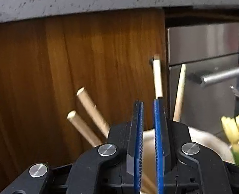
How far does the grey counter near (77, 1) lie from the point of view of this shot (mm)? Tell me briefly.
Roughly 306 millimeters.
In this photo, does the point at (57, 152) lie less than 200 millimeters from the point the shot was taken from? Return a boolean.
False
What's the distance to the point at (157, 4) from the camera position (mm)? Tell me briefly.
The depth is 346 millimeters.
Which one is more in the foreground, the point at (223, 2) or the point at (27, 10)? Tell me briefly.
The closer one is the point at (27, 10).
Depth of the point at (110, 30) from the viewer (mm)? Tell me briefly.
It's roughly 366 millimeters from the lens.
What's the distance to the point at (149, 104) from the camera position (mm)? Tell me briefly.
About 440 millimeters.
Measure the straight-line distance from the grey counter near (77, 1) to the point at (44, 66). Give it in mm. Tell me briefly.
Roughly 119 millimeters.
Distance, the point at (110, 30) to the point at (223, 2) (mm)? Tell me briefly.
About 239 millimeters apart.
